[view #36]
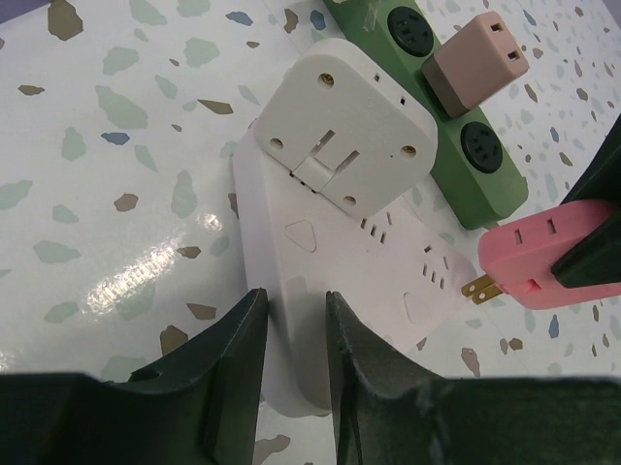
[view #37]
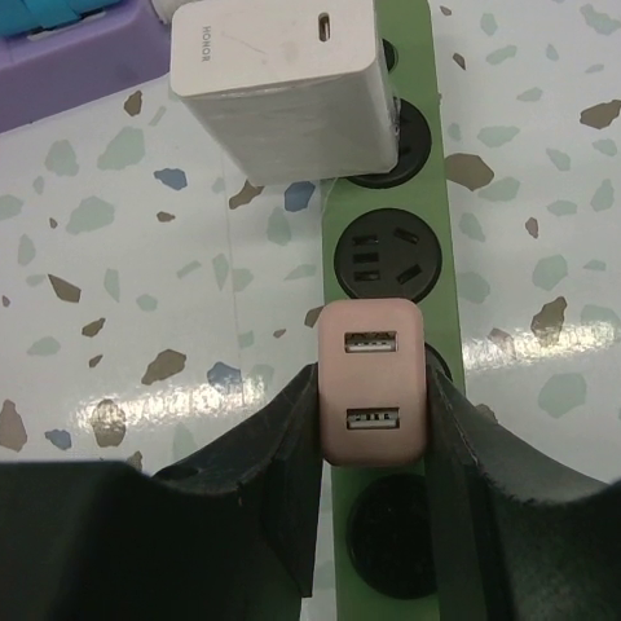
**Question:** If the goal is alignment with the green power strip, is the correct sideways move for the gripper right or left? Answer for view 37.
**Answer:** Right.

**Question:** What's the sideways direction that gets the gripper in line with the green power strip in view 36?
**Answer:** Right.

